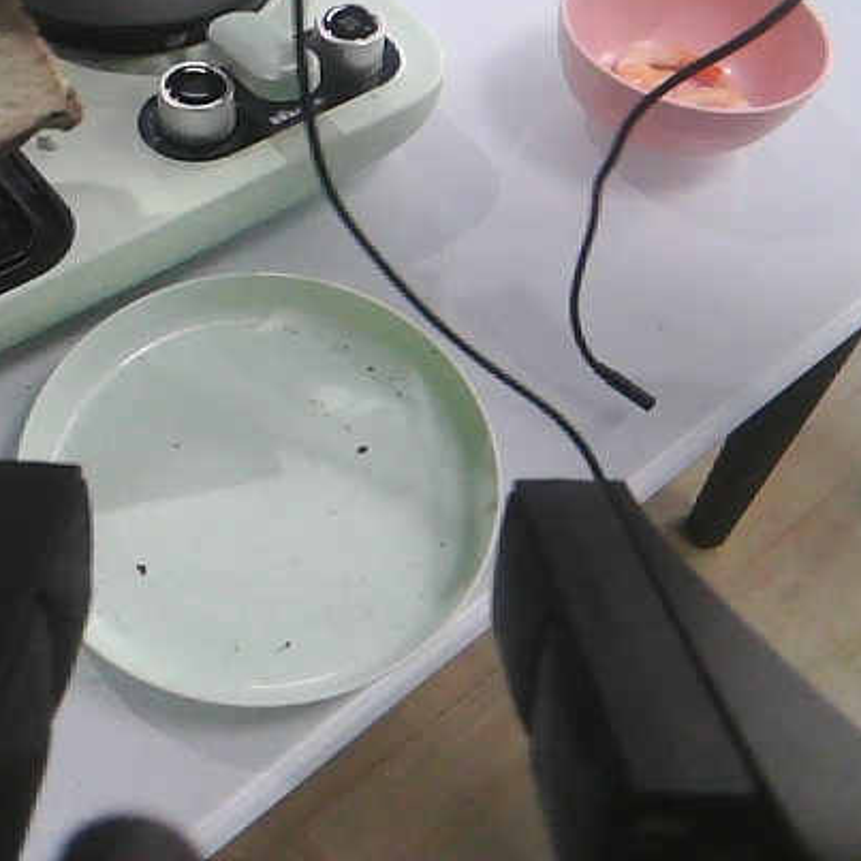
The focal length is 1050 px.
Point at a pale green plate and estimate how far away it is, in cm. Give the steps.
Location: (283, 445)
Edges: (198, 281), (342, 690)
Apparent size = √((342 − 198)² + (690 − 281)²) = 434 px
Physical size ≈ 18.1 cm
Distance = focal length × physical size ÷ apparent size = 1050 × 18.1 ÷ 434 = 43.8 cm
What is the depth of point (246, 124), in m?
0.462
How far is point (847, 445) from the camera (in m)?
1.288
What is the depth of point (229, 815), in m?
0.348
